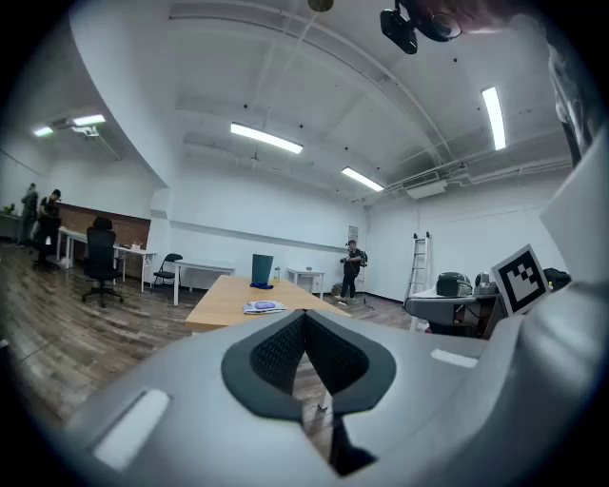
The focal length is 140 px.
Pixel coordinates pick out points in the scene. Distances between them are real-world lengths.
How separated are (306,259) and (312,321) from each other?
3757 millimetres

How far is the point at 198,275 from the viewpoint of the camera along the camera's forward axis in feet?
8.661

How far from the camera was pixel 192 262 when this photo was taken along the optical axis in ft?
6.670

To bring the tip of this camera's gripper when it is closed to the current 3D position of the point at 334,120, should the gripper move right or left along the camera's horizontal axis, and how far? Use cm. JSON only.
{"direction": "right", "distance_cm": 53.9}

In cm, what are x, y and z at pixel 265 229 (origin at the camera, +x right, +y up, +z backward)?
(-88.8, 21.9, -333.6)

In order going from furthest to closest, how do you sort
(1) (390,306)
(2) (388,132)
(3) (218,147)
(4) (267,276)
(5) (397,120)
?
(1) (390,306)
(3) (218,147)
(2) (388,132)
(5) (397,120)
(4) (267,276)

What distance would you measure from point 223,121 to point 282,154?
142.9 centimetres

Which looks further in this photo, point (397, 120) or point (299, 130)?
point (299, 130)

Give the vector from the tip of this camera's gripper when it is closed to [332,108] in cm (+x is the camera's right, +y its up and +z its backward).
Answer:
(46.9, 217.5, -172.1)

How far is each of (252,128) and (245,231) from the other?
2.096 m

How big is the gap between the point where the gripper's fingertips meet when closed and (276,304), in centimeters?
70.6

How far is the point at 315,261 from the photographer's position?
391.9cm

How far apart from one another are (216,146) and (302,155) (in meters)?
1.897

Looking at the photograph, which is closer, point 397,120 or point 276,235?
point 397,120

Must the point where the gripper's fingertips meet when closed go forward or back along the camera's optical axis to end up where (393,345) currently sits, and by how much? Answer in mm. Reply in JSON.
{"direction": "back", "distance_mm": 64}

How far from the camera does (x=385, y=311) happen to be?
270.0 cm

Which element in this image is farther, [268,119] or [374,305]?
[374,305]

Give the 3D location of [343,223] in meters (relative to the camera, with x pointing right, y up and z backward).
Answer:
(1.234, 0.494, -4.337)

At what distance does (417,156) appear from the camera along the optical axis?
2381mm

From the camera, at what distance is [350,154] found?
285.6cm

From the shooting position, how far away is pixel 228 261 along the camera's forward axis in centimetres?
301.2

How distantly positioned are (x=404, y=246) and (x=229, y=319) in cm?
427.2

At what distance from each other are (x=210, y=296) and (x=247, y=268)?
256.5 cm

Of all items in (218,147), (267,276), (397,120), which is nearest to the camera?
(267,276)

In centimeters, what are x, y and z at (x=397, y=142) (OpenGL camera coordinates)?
(185.5, 191.3, -220.6)

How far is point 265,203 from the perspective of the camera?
3.357 m

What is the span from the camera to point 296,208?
3.706m
